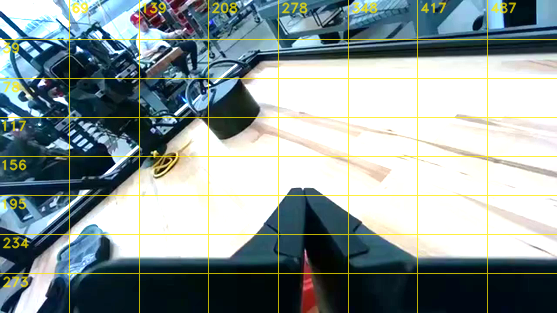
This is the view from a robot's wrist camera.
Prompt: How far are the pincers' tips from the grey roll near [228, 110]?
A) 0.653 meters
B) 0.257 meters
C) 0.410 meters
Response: C

